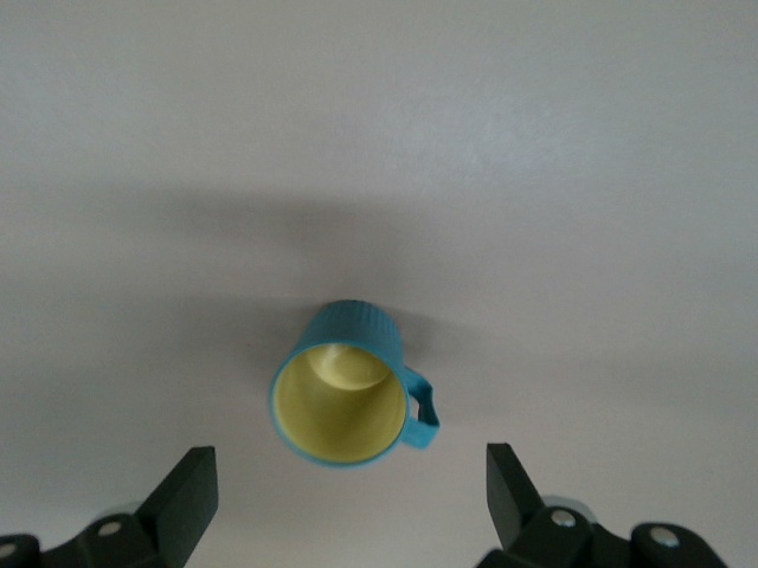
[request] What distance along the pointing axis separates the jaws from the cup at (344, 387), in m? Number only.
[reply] 0.191
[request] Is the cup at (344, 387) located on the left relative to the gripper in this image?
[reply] Yes
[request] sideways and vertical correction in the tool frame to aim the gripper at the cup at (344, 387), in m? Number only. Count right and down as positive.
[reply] -0.017, 0.042
